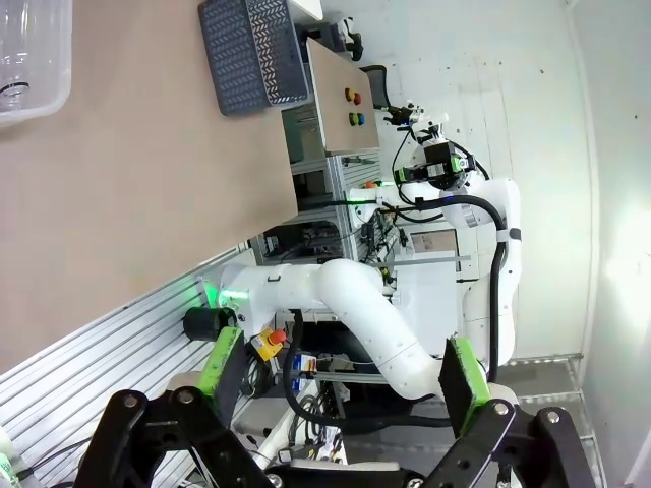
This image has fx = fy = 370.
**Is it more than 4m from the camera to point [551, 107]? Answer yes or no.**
no

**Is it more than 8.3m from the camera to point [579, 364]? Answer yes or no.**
no

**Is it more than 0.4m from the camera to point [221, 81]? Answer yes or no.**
yes

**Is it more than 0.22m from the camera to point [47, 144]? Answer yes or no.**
yes

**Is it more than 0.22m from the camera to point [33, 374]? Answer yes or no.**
yes

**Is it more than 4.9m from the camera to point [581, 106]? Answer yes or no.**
no

